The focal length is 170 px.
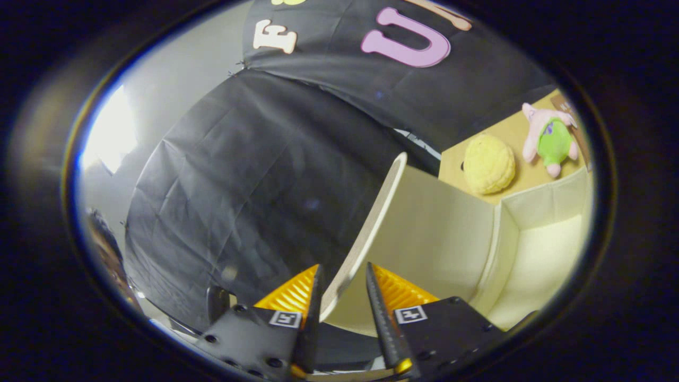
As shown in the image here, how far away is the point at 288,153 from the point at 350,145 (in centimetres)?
26.7

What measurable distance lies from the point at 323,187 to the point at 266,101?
605mm

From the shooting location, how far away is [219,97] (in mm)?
648

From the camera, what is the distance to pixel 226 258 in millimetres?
578

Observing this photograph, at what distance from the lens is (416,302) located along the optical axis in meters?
0.083

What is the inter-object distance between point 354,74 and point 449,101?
17.48 inches

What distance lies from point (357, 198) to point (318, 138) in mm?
331

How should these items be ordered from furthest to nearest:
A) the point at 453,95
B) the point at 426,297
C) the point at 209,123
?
the point at 209,123 > the point at 453,95 > the point at 426,297

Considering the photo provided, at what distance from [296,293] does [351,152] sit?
2.285 ft

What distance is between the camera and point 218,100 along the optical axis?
64.6 centimetres

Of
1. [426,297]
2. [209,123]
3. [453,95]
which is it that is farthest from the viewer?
[209,123]

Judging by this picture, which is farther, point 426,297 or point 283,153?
point 283,153

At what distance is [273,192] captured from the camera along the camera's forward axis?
2.137 ft

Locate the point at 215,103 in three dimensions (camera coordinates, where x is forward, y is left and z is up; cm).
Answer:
(64.2, 74.0, 62.1)

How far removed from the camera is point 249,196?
636 mm

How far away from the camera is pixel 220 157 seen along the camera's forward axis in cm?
62.9

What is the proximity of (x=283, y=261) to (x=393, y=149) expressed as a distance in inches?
28.95

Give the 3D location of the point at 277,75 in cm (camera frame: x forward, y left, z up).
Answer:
(71.5, 38.6, 81.9)

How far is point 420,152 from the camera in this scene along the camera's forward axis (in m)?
0.798

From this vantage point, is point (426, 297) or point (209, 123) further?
point (209, 123)

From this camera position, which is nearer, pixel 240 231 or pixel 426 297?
pixel 426 297

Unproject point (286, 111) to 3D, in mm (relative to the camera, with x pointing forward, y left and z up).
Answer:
(696, 271, 468)

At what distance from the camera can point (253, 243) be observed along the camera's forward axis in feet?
2.003
